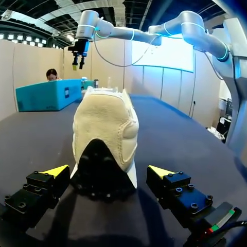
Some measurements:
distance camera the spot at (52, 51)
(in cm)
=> The camera is 187.4 centimetres from the spot at (52, 51).
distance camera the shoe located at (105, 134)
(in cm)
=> The camera is 8.8 centimetres from the shoe located at (105, 134).
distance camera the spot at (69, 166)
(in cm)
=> The camera is 15.5 centimetres from the spot at (69, 166).
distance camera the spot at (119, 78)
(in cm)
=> The camera is 222.7 centimetres from the spot at (119, 78).
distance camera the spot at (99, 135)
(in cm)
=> The camera is 8.6 centimetres from the spot at (99, 135).
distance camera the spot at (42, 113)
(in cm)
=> The camera is 39.1 centimetres from the spot at (42, 113).
